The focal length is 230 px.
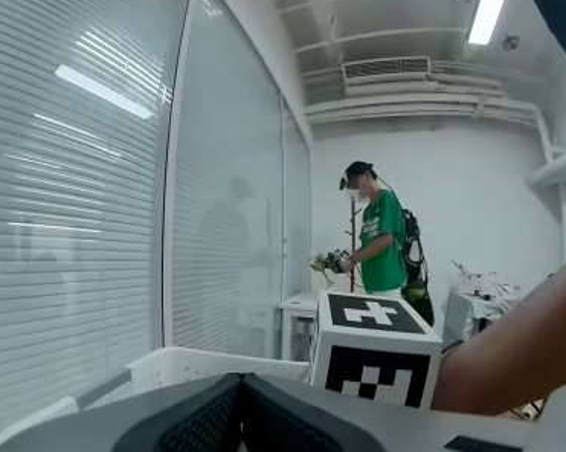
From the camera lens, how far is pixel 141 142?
1.689 ft

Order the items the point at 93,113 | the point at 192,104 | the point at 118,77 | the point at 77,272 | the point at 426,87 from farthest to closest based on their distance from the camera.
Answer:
the point at 426,87, the point at 192,104, the point at 118,77, the point at 93,113, the point at 77,272

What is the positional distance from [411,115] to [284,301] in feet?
8.055

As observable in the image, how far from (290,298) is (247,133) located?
45.04 inches

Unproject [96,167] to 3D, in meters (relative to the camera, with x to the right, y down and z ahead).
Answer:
(-0.389, -0.142, 0.396)

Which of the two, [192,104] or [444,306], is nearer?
[192,104]

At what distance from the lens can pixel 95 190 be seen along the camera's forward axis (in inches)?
15.40

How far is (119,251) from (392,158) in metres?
2.882

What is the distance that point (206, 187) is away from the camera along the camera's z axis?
2.492ft

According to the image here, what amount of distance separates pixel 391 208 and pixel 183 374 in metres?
1.618

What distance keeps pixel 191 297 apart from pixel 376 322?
2.108ft

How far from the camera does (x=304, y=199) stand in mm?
2276

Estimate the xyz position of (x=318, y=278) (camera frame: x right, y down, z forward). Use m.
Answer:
(0.377, 0.546, 2.391)

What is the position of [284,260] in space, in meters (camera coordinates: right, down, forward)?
(0.013, 0.232, 1.561)

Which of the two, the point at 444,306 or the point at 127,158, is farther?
the point at 444,306

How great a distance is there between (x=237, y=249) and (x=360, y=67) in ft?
7.339

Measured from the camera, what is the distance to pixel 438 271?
2.367 metres

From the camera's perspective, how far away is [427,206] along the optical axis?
249.0cm

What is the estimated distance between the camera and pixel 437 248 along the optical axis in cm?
240.5

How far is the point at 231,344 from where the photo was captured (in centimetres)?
85.2

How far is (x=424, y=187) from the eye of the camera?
8.296ft

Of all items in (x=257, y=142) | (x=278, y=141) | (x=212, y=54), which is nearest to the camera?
(x=212, y=54)

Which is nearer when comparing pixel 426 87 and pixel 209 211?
pixel 209 211
